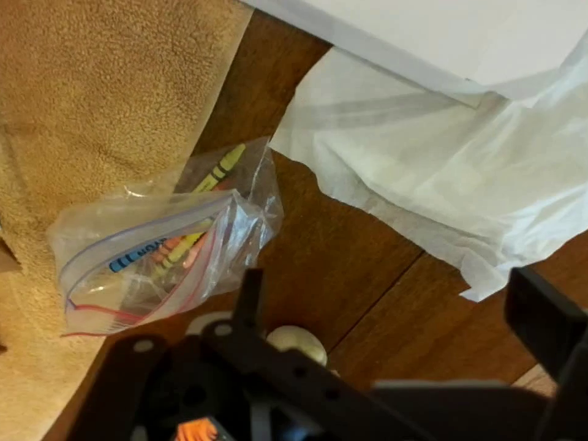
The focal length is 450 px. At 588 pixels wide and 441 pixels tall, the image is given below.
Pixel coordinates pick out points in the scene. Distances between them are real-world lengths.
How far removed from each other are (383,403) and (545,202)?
0.221 metres

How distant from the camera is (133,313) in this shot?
0.253 meters

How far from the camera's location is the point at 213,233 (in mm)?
236

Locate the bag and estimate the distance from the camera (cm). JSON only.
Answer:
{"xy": [166, 226], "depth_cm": 23.7}

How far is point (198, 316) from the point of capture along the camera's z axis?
1.089ft

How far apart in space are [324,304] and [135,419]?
24.9 cm

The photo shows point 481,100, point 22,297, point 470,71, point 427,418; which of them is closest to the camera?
point 427,418

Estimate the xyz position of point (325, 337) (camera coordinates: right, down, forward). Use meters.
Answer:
(0.024, 0.090, 0.343)

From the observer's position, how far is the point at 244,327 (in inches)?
4.75

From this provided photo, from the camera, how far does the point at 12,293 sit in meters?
0.310

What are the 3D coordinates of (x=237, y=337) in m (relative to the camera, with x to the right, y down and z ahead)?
(-0.014, 0.030, 0.113)

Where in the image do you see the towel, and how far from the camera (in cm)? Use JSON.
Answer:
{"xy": [105, 105], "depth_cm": 26.2}

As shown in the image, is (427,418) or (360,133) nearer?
(427,418)

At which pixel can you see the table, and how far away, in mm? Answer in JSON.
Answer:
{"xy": [331, 245], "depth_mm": 305}

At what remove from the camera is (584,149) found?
0.248 meters

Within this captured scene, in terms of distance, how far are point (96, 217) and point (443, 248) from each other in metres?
0.207

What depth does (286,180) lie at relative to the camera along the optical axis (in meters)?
0.286

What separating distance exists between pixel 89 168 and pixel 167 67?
3.26 inches

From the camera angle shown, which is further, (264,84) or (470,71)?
(264,84)

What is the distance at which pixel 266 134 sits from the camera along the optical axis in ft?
0.897
